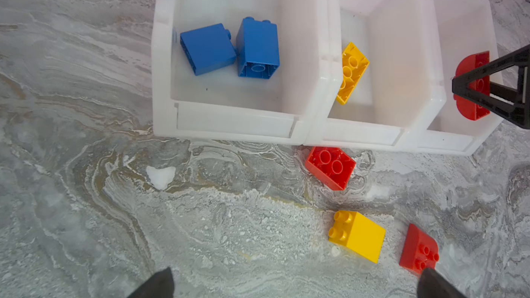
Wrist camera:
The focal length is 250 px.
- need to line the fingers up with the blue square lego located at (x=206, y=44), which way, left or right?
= left
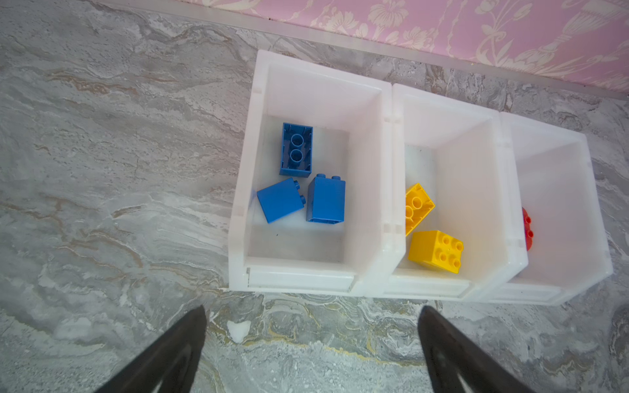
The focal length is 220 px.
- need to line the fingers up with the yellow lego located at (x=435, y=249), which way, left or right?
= right
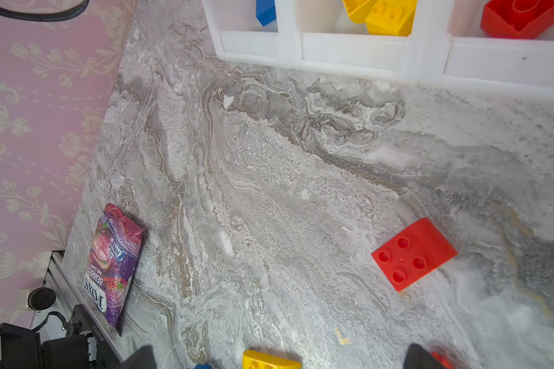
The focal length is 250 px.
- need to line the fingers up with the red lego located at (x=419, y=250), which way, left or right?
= right
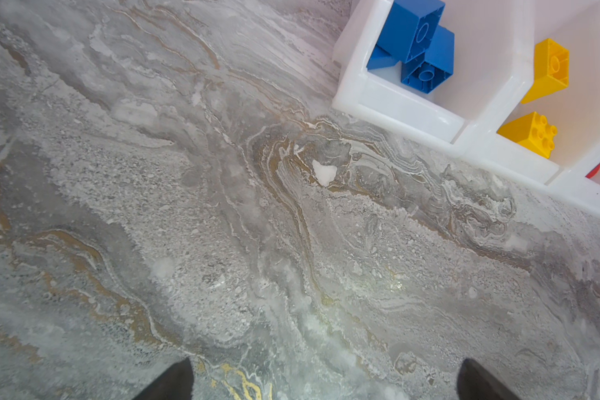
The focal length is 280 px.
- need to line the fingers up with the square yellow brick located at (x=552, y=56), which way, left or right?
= right
